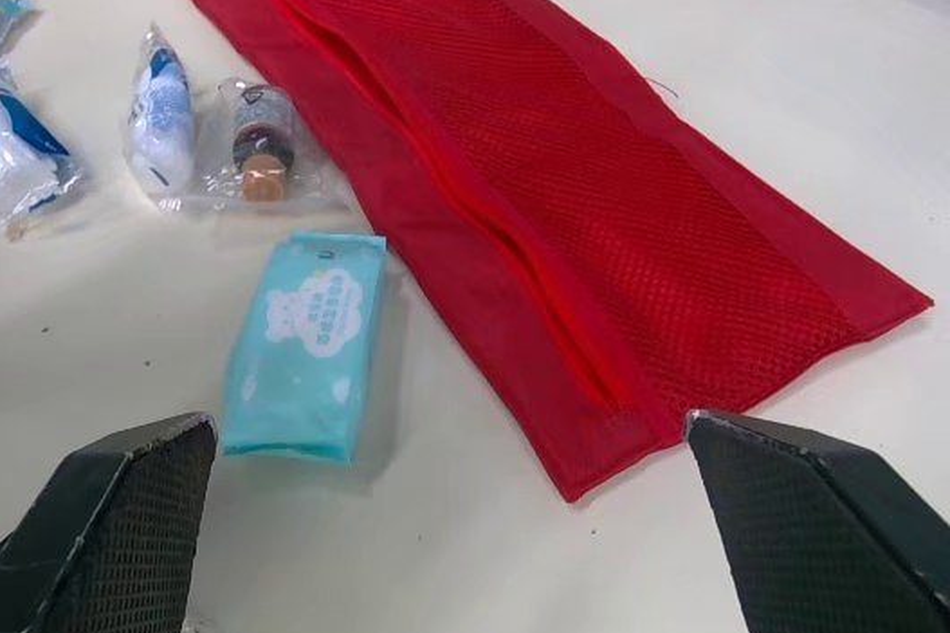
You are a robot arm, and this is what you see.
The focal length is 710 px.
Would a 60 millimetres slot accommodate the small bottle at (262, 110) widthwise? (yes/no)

Yes.

